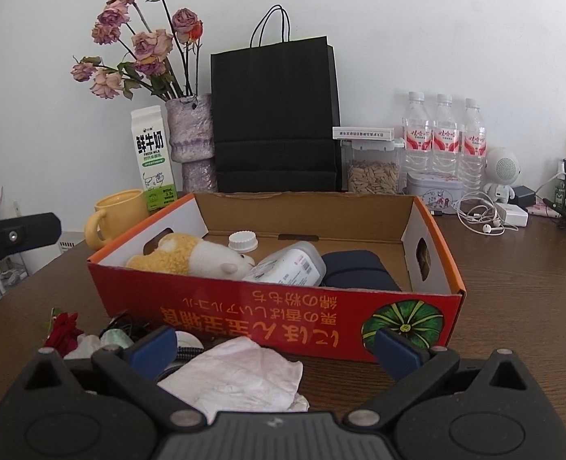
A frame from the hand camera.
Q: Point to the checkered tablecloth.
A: not in this picture
Q: Looking at this photo, what's the depth of the milk carton? (in centimetres) Round it. Leave out the unit.
A: 61
Q: In terms of distance to the camera, which is greater: the spot at pixel (284, 337) or the spot at pixel (161, 355)?
A: spot at pixel (284, 337)
